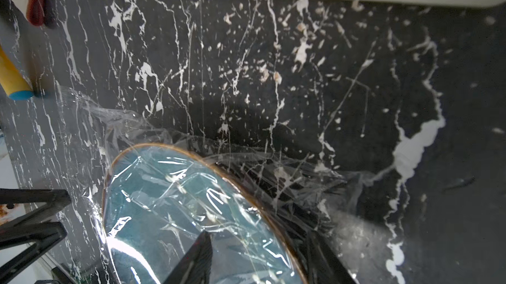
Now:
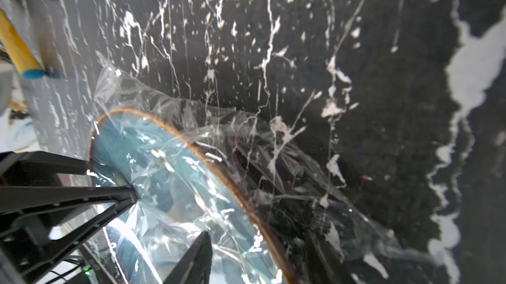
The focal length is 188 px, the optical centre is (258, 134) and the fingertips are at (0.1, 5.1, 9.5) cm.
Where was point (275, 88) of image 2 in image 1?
[279, 146]
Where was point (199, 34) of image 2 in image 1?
[216, 96]
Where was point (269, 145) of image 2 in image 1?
[272, 187]
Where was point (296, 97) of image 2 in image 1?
[295, 155]
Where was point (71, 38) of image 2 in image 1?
[75, 69]
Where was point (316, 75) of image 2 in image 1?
[310, 142]
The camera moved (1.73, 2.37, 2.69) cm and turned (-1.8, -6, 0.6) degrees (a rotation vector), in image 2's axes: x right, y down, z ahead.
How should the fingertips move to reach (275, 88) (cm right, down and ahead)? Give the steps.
In image 1: (279, 146)
Lens distortion: small
Corrected for the turn = (279, 146) rotated by (1.8, 6, -0.6) degrees = (299, 140)
Shift in y = 140 - 88 = 52 px
Pixels from centre = 140 - 134 = 6 px
Depth = (focal length × move down - pixels from centre × move ahead) / shift = (188 × 2.37 - 6 × 2.69) / 52 = (445.56 - 16.14) / 52 = 429.42 / 52 = 8.3 cm
Right of the camera = (x - centre x) × depth / focal length = (275 - 258) × 8.3 / 188 = 0.8 cm
Down from the camera = (y - centre y) × depth / focal length = (88 - 134) × 8.3 / 188 = -2.0 cm
From the fingertips = (right, down, depth) - fingertips = (0.8, -2.0, 8.3) - (0.1, 5.1, 9.5) = (0.7, -7.1, -1.2) cm
Between the fingers? no
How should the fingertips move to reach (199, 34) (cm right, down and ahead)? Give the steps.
In image 1: (216, 96)
Lens distortion: small
Corrected for the turn = (216, 96) rotated by (1.8, 6, -0.6) degrees = (236, 91)
Shift in y = 91 - 34 = 57 px
Pixels from centre = 91 - 134 = -43 px
Depth = (focal length × move down - pixels from centre × move ahead) / shift = (188 × 2.37 - (-43) × 2.69) / 57 = (445.56 - (-115.67)) / 57 = 561.23 / 57 = 9.8 cm
Right of the camera ≈ -3.1 cm
Down from the camera ≈ -4.9 cm
From the fingertips = (right, down, depth) - fingertips = (-3.1, -4.9, 9.8) - (0.1, 5.1, 9.5) = (-3.2, -10.0, 0.3) cm
Between the fingers? no
